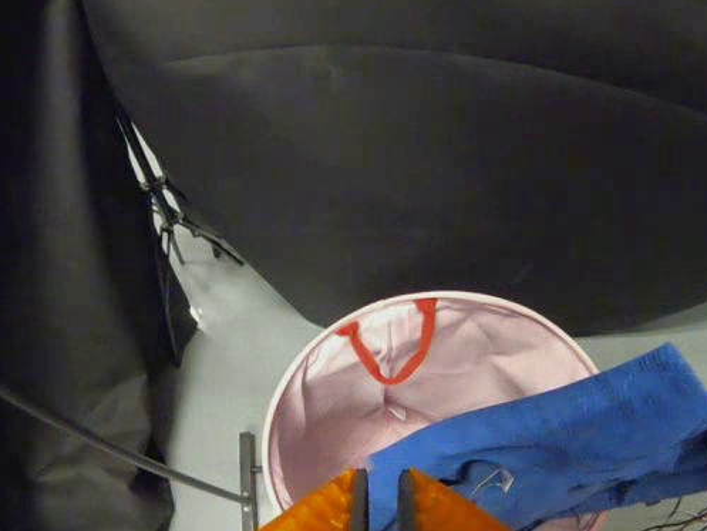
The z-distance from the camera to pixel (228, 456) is 726 mm.
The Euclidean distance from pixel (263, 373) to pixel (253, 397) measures 54 mm.
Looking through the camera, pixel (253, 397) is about 769 mm away.
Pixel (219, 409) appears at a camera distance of 767 mm.
